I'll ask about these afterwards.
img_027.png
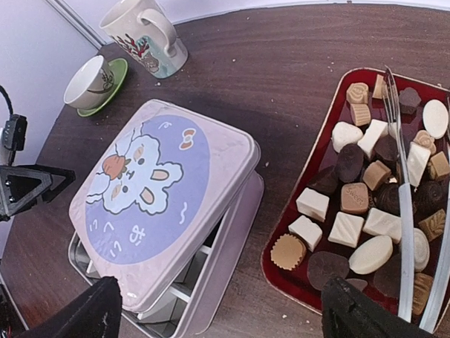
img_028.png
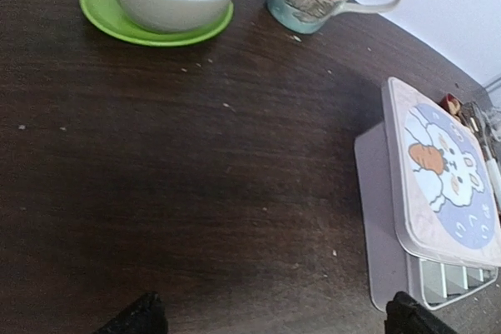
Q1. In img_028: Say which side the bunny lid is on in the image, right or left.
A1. Right.

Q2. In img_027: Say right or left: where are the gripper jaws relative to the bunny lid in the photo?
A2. Right.

